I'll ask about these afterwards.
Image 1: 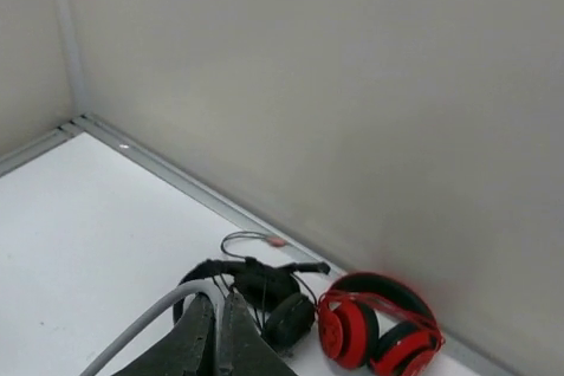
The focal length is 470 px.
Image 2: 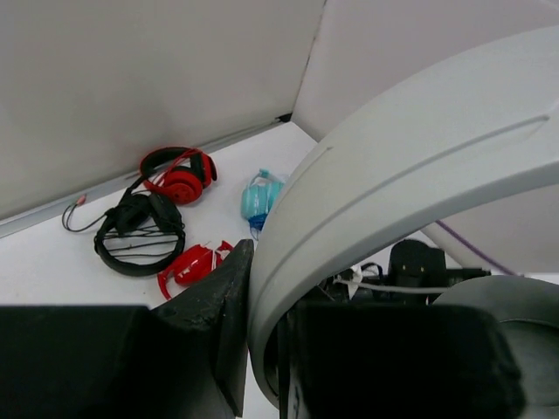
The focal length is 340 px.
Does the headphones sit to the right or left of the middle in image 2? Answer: Left
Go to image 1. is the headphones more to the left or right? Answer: Right
